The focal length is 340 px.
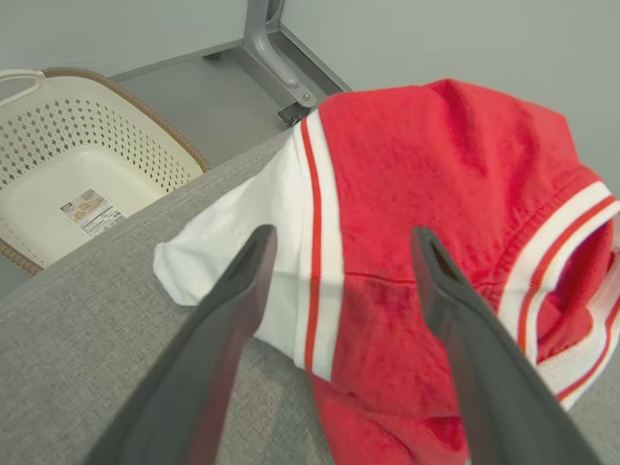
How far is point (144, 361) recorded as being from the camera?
0.173 m

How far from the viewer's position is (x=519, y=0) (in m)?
0.457

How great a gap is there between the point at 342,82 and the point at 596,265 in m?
0.727

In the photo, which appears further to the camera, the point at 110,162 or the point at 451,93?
the point at 110,162

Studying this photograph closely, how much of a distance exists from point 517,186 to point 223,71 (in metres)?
0.787

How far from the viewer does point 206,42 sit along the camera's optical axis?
640 mm

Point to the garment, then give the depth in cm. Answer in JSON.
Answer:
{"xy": [442, 160], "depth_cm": 13.3}

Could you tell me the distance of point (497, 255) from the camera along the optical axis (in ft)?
0.390

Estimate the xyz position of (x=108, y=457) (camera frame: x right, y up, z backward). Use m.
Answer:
(-0.030, -0.034, -0.052)

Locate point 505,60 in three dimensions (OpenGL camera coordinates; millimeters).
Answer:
(320, 281, -513)

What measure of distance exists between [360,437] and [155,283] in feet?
0.436

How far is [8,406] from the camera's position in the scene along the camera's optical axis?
156 millimetres

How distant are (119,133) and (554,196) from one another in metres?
0.598

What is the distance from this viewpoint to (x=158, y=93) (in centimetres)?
68.2

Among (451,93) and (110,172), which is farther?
(110,172)

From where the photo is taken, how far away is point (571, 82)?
46.7 centimetres

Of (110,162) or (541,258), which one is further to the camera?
(110,162)

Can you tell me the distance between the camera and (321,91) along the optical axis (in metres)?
0.810
